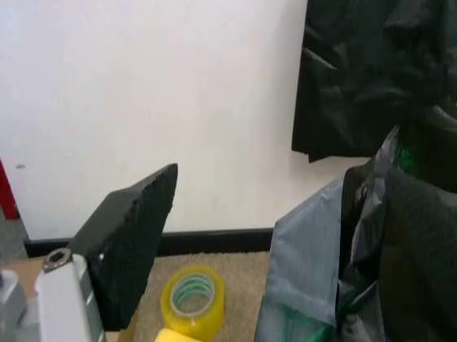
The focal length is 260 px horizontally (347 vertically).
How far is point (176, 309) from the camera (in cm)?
49.3
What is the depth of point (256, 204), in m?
0.63
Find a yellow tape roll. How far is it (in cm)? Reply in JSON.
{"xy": [201, 324], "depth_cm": 48.1}
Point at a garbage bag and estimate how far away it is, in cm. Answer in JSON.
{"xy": [387, 45], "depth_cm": 46.4}
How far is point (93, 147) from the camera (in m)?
0.54
